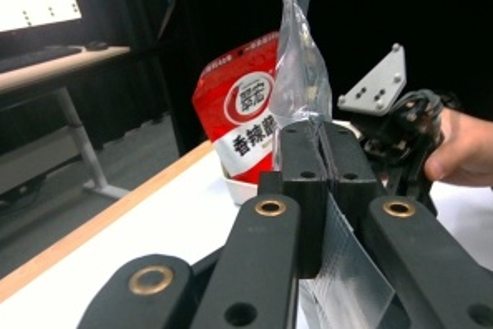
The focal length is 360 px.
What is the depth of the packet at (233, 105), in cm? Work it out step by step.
Actual span ≈ 17.0 cm
Edge pixels: (231, 177), (236, 48)
Span in pixels = sqrt((236 - 231)^2 + (177 - 48)^2) = 129 px
Depth = focal length * actual span / span in pixels = 360 * 17.0 / 129 = 47.4 cm
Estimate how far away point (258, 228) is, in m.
0.071
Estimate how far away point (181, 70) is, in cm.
148.0
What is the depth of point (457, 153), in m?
0.297
